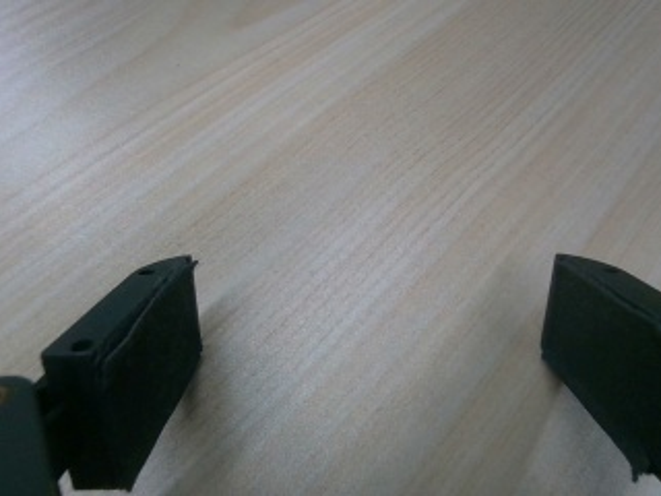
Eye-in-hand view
**Question:** For this photo, is point column 542, row 127 or point column 412, row 29 closer to the camera?
1: point column 412, row 29
2: point column 542, row 127
**Answer:** 2

**Question:** Tell me if point column 509, row 143 is nearer to the camera than 3 inches.
1: No
2: Yes
**Answer:** 1

**Question:** Can you tell how far point column 552, row 133 is from the camera?
1: 3 inches
2: 5 inches
**Answer:** 2

**Question:** Say which is more distant from the camera: point column 118, row 85 or point column 430, row 265.
1: point column 430, row 265
2: point column 118, row 85
**Answer:** 2

**Question:** Let me know the depth of point column 496, row 249.
1: 3 inches
2: 5 inches
3: 7 inches
4: 2 inches
**Answer:** 2

**Question:** I'd like to know the distance between point column 412, row 29 and point column 118, row 85.
1: 2 inches
2: 20 inches
3: 9 inches
4: 4 inches
**Answer:** 4

